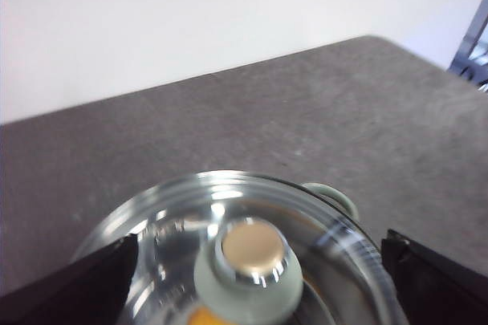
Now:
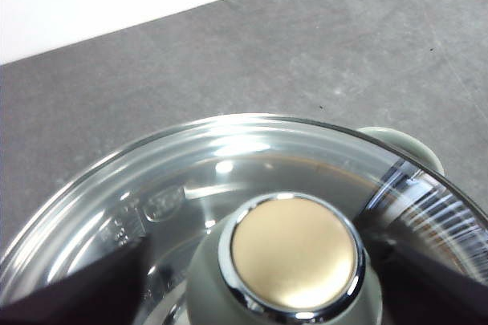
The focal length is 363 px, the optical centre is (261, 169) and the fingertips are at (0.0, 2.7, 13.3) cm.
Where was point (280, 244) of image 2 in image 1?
[247, 244]
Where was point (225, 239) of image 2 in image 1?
[218, 242]
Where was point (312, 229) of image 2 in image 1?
[264, 238]
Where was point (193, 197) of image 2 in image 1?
[191, 226]
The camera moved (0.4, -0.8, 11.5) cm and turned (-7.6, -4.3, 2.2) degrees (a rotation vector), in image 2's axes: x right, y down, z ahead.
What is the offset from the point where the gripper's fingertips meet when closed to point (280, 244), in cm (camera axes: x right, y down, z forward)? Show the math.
Match in image 1: (247, 244)
Lens distortion: small
Without the rotation = (247, 244) rotated by (7.6, 4.3, -2.2) degrees = (276, 195)
Disparity in y = 195 - 244 = -49 px
Pixels from centre = 195 - 169 = 26 px
Depth = (focal length × move down - pixels from centre × move ahead) / disparity = (363 × (-0.8) - 26 × 11.5) / (-49) = (-290.4 - 299) / (-49) = -589.4 / (-49) = 12.0 cm
Right of the camera = (x - centre x) × depth / focal length = (280 - 261) × 12.0 / 363 = 0.6 cm
Down from the camera = (y - centre y) × depth / focal length = (244 - 169) × 12.0 / 363 = 2.5 cm
From the fingertips = (right, down, depth) - fingertips = (0.6, 2.5, 12.0) - (0.0, 2.7, 13.3) = (0.6, -0.2, -1.3) cm
If I closed now, would that point be between the fingertips? yes
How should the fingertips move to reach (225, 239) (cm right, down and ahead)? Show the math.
Match in image 1: (218, 242)
Lens distortion: small
Without the rotation = (218, 242) rotated by (7.6, 4.3, -2.2) degrees = (248, 194)
Disparity in y = 194 - 239 = -45 px
Pixels from centre = 194 - 169 = 25 px
Depth = (focal length × move down - pixels from centre × move ahead) / disparity = (363 × (-0.8) - 25 × 11.5) / (-45) = (-290.4 - 287.5) / (-45) = -577.9 / (-45) = 12.8 cm
Right of the camera = (x - centre x) × depth / focal length = (225 - 261) × 12.8 / 363 = -1.3 cm
Down from the camera = (y - centre y) × depth / focal length = (239 - 169) × 12.8 / 363 = 2.5 cm
From the fingertips = (right, down, depth) - fingertips = (-1.3, 2.5, 12.8) - (0.0, 2.7, 13.3) = (-1.3, -0.2, -0.5) cm
If I closed now, would that point be between the fingertips? yes
